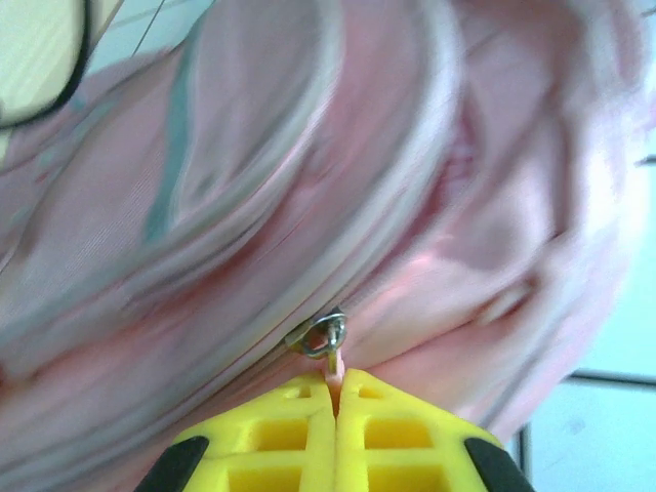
How much larger is the depth of pixel (524,431) than that of pixel (370,418), in inches? A rough figure will do. Answer: 3 in
Estimate the distance from the camera to pixel (617,470). Answer in inches. A rough figure will do. Answer: 5 in
Which one is more in the foreground, pixel (295,401) or pixel (584,467)? Answer: Pixel (295,401)
distance from camera to pixel (652,167), in inches? A rough figure will do. Answer: 7 in
In this picture, how far from the camera is pixel (311,346), in inches? A rough figure will do. Answer: 4 in
How far apart, point to point, are pixel (652,167) and pixel (370,418), in inches? A rough figure will do. Answer: 7 in
Give the 3D distance separating pixel (524,431) and pixel (295,401). Answer in inches. A rough figure will do. Answer: 5 in
